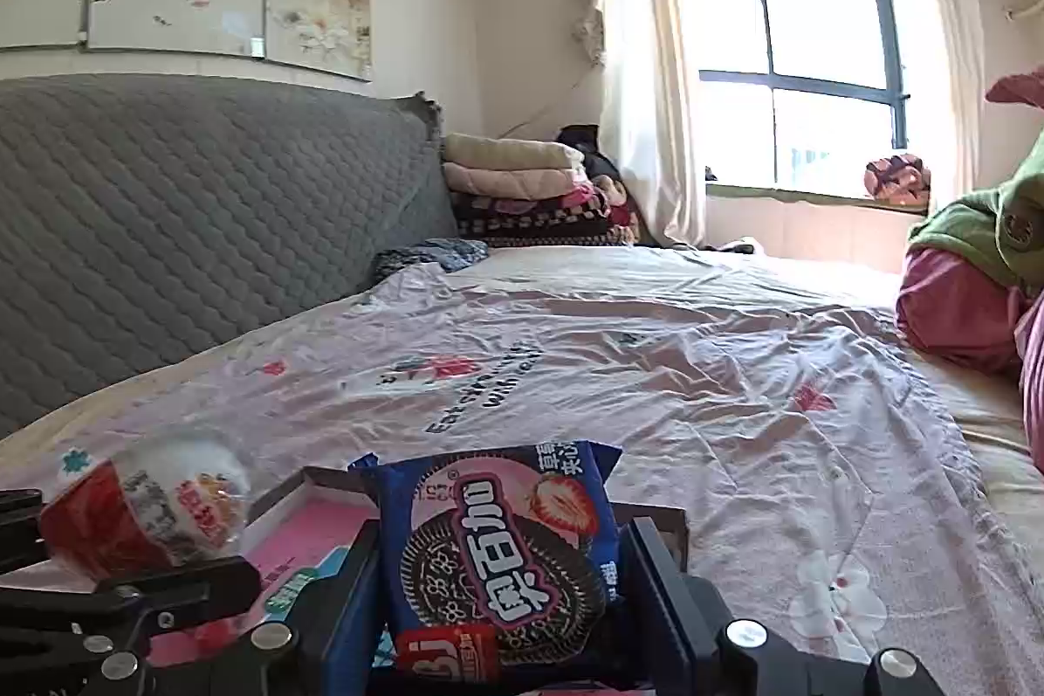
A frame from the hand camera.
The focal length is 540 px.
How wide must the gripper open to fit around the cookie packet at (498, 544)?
0.046 meters

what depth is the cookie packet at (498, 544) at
0.103 meters

